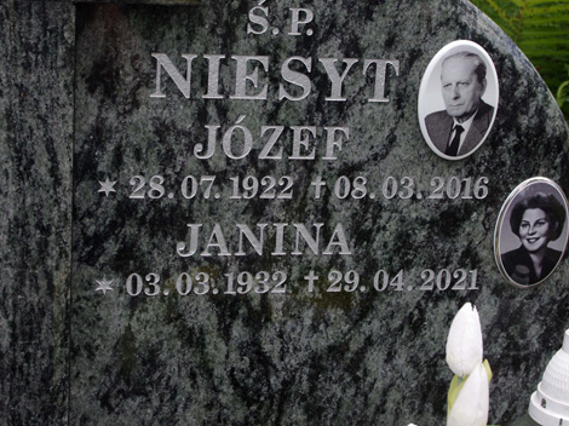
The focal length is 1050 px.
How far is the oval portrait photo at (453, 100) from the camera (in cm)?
106.3
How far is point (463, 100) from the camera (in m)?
1.058
